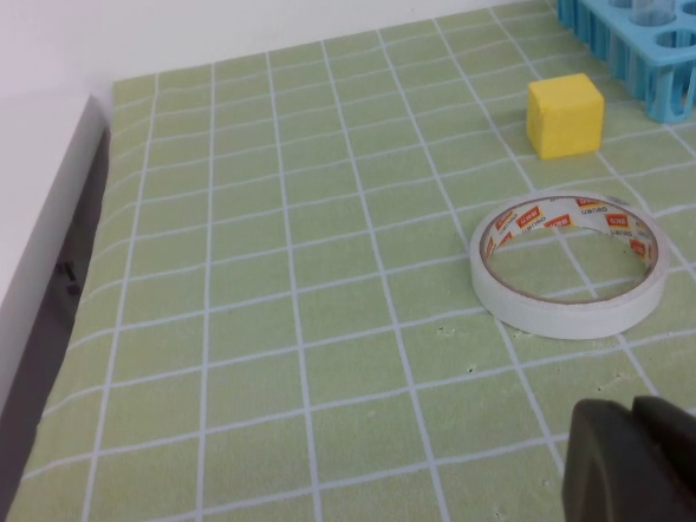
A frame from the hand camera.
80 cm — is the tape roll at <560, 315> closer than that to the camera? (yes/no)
Yes
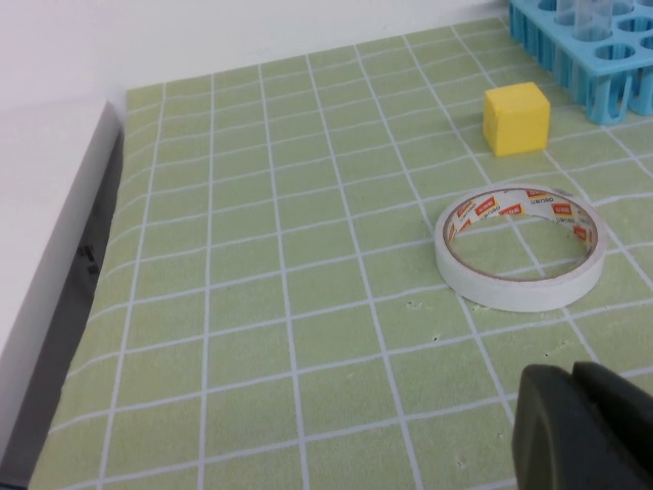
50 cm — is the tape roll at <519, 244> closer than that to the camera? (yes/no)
Yes
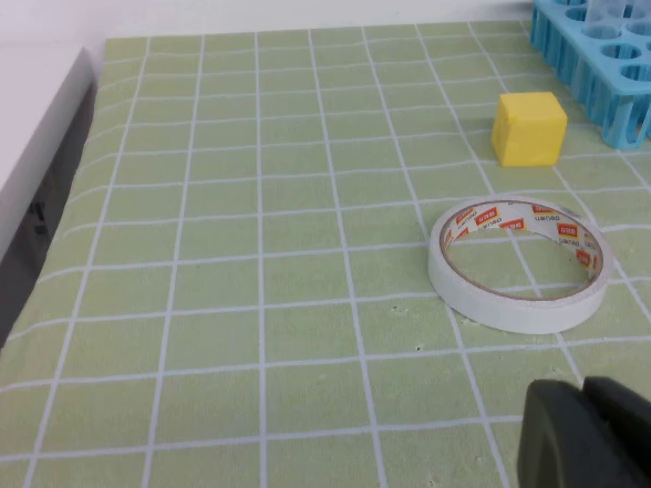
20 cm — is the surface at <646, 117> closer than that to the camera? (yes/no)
No
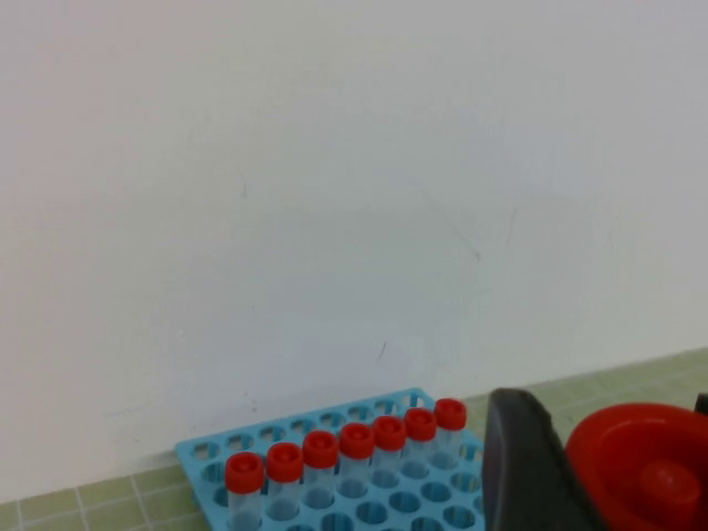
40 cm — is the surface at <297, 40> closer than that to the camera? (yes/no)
No
